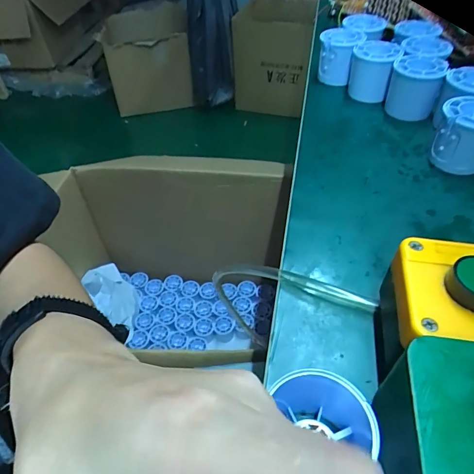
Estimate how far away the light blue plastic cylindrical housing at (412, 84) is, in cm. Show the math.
Edges: (423, 55), (408, 121)
True span ≈ 7.7 cm
Span in the image = √((423 − 408)² + (121 − 55)²) = 68 px
Focal length ≈ 370 px
Distance = focal length × true span ÷ span in the image = 370 × 7.7 ÷ 68 = 41.9 cm
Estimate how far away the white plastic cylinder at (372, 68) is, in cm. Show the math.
Edges: (375, 40), (375, 103)
True span ≈ 7.6 cm
Span in the image = 103 − 40 = 63 px
Distance = focal length × true span ÷ span in the image = 370 × 7.6 ÷ 63 = 44.6 cm
